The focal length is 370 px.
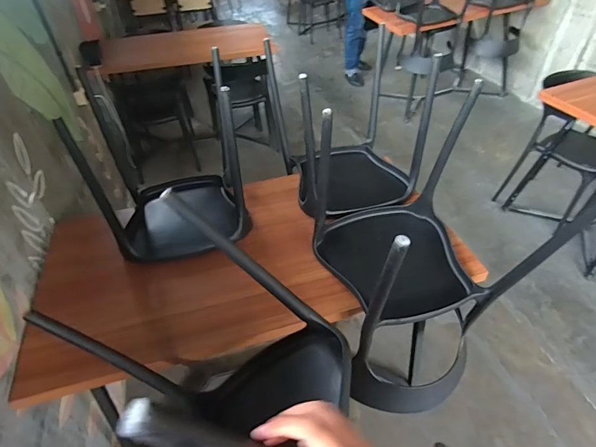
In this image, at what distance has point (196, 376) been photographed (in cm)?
157.7

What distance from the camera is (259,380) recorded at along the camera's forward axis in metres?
0.802

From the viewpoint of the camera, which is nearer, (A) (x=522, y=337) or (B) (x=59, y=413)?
(B) (x=59, y=413)

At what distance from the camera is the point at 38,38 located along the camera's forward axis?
5.446 feet

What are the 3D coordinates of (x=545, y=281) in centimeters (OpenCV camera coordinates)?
(125.7, 29.5, 193.3)

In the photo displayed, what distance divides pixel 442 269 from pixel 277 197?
1.830ft

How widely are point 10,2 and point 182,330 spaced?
1.559m

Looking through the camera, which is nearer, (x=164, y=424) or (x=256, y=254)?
(x=164, y=424)

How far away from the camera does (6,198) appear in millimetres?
1028

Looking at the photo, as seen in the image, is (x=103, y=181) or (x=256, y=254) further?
(x=103, y=181)

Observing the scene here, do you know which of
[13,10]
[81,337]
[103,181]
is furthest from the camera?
[103,181]

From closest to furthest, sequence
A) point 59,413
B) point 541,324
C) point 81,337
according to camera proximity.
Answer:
point 81,337
point 59,413
point 541,324

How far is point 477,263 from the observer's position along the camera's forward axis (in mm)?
1034

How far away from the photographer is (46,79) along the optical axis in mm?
1614

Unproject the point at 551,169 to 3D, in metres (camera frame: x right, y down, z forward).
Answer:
(1.599, -0.339, 2.400)

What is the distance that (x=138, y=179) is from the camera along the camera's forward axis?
262.2cm

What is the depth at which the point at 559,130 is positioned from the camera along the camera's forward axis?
1.885 m

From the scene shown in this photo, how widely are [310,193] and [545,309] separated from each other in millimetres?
1438

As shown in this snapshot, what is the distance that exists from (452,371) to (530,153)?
1.569 metres

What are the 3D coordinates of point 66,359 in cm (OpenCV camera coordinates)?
(-63.0, 37.0, 97.2)

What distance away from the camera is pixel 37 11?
1.752 meters

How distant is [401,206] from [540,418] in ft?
3.472

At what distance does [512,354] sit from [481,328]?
163mm
